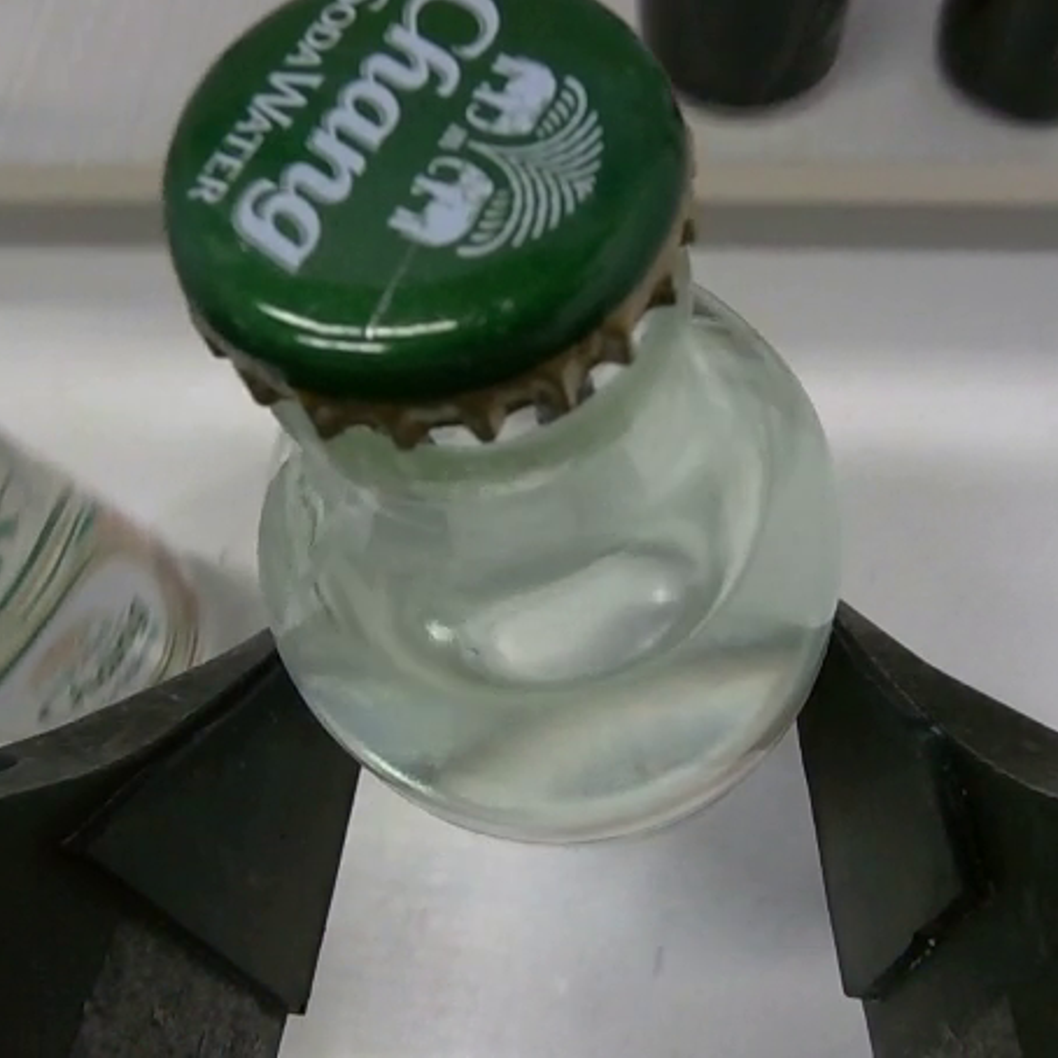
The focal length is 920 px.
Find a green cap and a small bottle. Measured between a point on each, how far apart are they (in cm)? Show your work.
Green cap: at (427, 171), depth ≈ 6.4 cm
Small bottle: at (15, 609), depth ≈ 18.1 cm
Gap in the image plane ≈ 11.6 cm
Depth gap = 18.1 − 6.4 = 11.7 cm
Total distance = √(gap in the image plane² + depth gap²) = √(11.6² + 11.7²) = 16.5 cm
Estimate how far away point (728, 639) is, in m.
0.103
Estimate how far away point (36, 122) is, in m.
0.261
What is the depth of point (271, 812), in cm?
10.2
